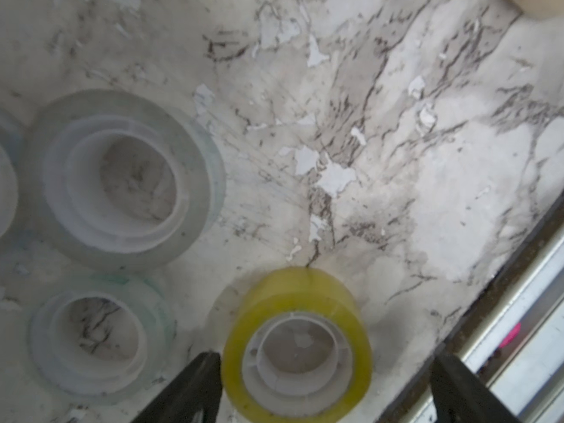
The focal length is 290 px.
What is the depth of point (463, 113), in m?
0.101
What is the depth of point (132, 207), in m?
0.094
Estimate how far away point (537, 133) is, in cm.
10.5
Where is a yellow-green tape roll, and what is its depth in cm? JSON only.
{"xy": [297, 348], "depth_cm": 10.7}
